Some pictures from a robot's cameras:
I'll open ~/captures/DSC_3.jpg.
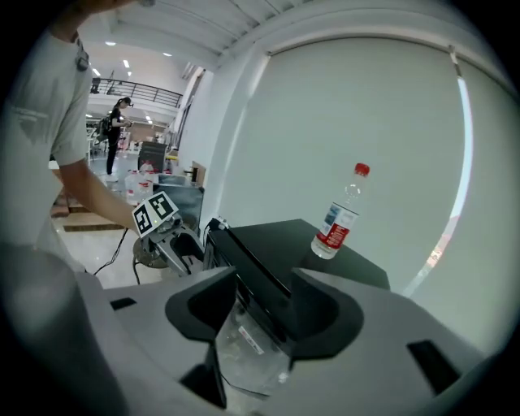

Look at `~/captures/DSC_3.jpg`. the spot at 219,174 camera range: 1.30 m
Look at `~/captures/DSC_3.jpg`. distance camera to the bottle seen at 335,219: 0.24 m
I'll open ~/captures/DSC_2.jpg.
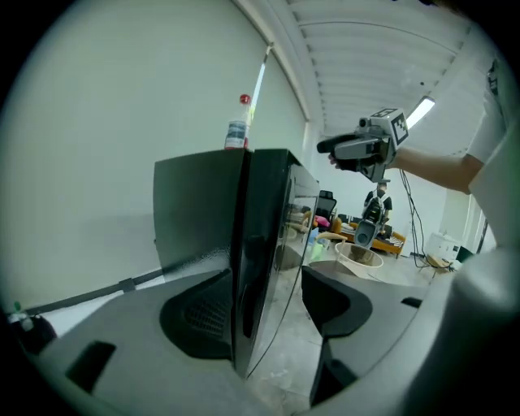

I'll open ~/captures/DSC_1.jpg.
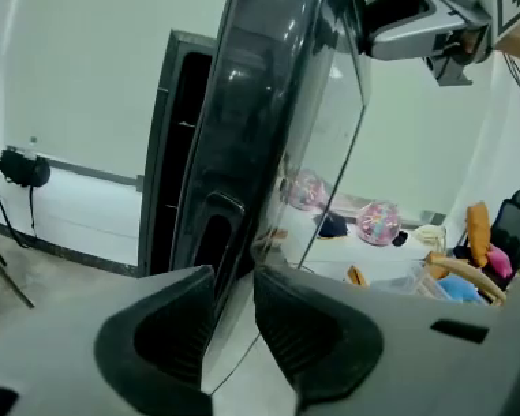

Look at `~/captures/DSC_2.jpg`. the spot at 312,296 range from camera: 0.07 m
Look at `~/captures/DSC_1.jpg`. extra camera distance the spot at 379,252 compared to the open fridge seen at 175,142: 0.93 m
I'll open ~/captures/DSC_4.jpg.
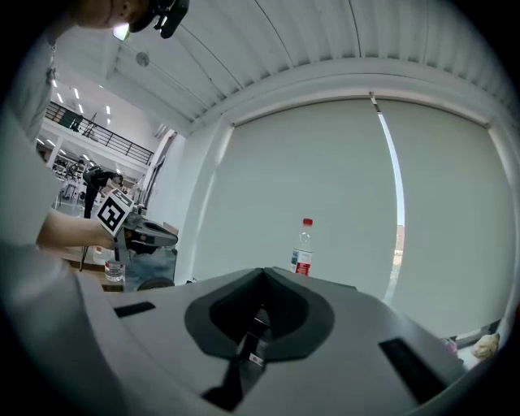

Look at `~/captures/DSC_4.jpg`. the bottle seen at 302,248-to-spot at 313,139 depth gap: 0.56 m
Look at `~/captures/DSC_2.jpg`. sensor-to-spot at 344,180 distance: 2.77 m
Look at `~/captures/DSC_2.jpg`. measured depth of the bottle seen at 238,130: 0.29 m
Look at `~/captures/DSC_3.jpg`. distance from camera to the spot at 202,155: 1.39 m
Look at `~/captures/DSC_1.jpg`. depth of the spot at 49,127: 0.68 m
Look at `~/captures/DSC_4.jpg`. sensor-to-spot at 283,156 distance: 1.04 m
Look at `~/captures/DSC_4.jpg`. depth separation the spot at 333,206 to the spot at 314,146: 0.16 m
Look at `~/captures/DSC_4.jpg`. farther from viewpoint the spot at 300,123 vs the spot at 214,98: The spot at 214,98
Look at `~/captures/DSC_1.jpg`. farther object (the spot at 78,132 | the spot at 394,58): The spot at 78,132
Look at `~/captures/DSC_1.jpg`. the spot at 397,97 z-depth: 1.02 m
